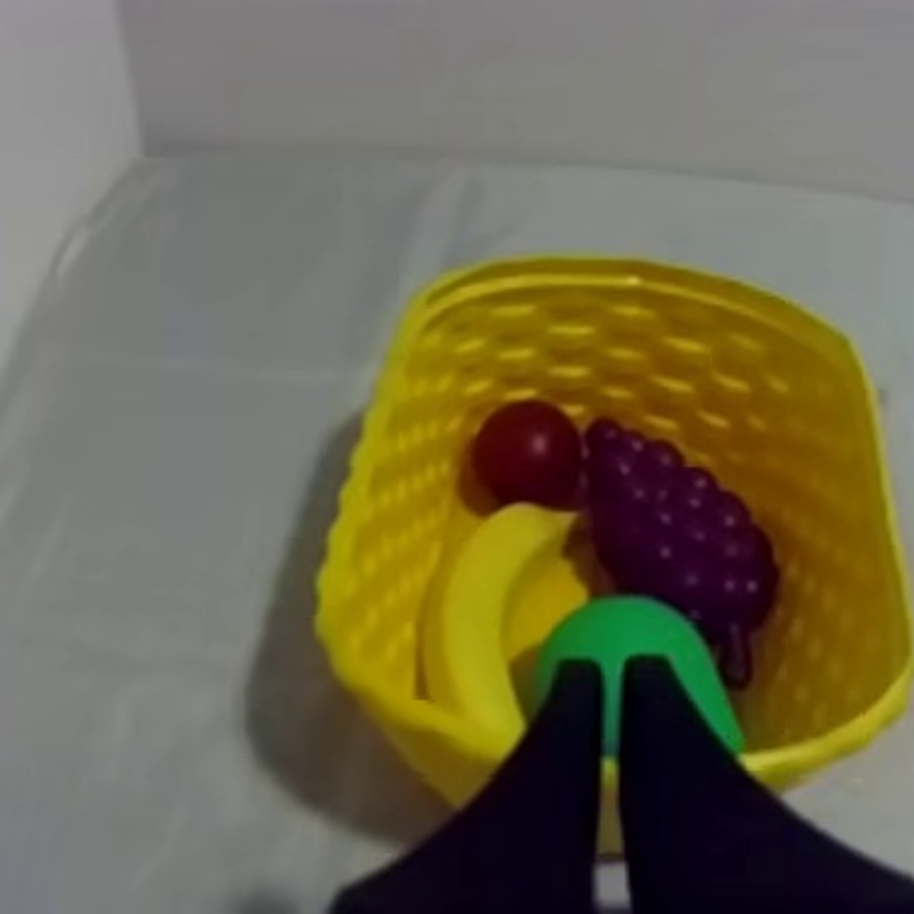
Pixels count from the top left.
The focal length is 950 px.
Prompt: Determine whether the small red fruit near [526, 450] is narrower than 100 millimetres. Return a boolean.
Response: true

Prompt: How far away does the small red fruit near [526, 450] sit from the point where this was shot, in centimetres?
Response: 41.8 centimetres

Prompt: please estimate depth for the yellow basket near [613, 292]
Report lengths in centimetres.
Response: 41.1 centimetres

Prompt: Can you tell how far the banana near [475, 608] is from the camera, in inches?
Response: 14.5 inches

